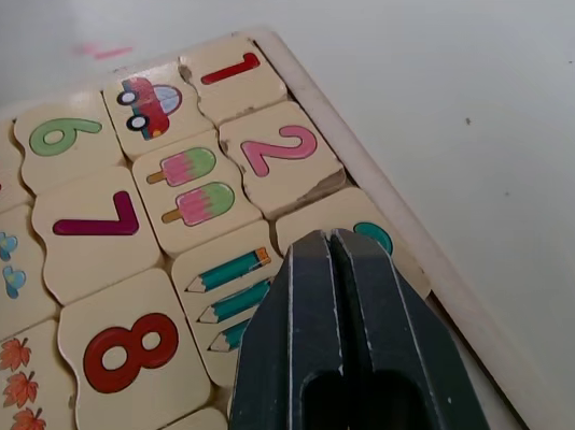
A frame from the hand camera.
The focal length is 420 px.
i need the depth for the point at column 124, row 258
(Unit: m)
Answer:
Around 0.107 meters.
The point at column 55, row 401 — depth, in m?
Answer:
It's roughly 0.090 meters from the lens.
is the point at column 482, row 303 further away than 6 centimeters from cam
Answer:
yes
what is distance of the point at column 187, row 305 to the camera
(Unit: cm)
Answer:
Somewhere near 10.0 centimeters.
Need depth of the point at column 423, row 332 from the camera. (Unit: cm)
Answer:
Somewhere near 6.4 centimeters.
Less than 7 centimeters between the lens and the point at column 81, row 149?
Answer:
no
